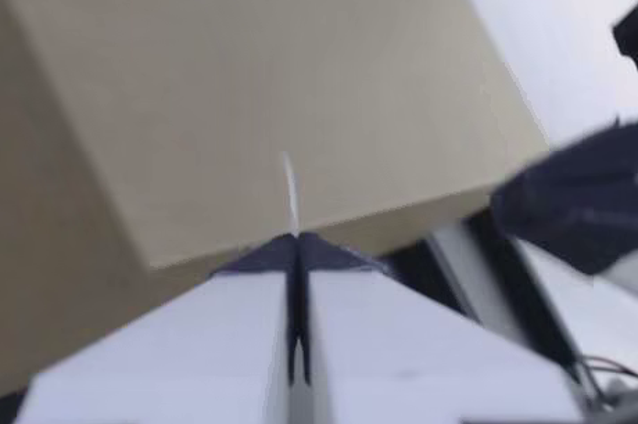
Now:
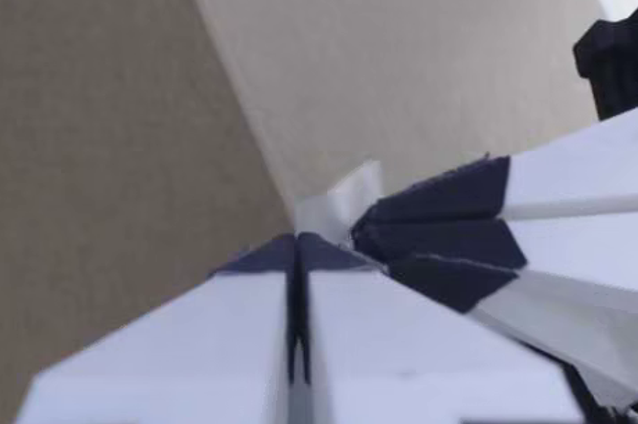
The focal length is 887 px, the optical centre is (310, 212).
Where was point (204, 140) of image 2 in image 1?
[51, 158]
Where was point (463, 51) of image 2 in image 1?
[317, 68]
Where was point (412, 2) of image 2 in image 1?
[263, 25]
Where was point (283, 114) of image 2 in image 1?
[123, 132]
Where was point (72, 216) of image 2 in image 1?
out of view
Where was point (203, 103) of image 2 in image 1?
[47, 125]
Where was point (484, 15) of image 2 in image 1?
[342, 33]
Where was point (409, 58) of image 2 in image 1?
[258, 77]
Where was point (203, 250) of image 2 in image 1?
[56, 255]
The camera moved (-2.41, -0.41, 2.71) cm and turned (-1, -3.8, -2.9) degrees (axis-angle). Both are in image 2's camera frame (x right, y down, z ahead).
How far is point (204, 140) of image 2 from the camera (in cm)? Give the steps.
Same point in image 1: (51, 158)
Lens distortion: small
Corrected for the turn = (51, 158) rotated by (1, 3.8, 2.9) degrees = (117, 132)
Disparity in x = 117 − 204 = -87 px
Pixels from centre = 117 − 310 = -193 px
Depth = (focal length × move right − pixels from centre × move ahead) ÷ disparity = (887 × (-2.41) − (-193) × 2.71) ÷ (-87) = (-2137.67 − (-523.03)) ÷ (-87) = -1614.64 ÷ (-87) = 18.6 cm
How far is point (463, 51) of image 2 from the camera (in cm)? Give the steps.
Same point in image 1: (317, 68)
Lens distortion: small
Corrected for the turn = (317, 68) rotated by (1, 3.8, 2.9) degrees = (384, 54)
Disparity in x = 384 − 463 = -79 px
Pixels from centre = 384 − 310 = 74 px
Depth = (focal length × move right − pixels from centre × move ahead) ÷ disparity = (887 × (-2.41) − 74 × 2.71) ÷ (-79) = (-2137.67 − 200.54) ÷ (-79) = -2338.21 ÷ (-79) = 29.6 cm
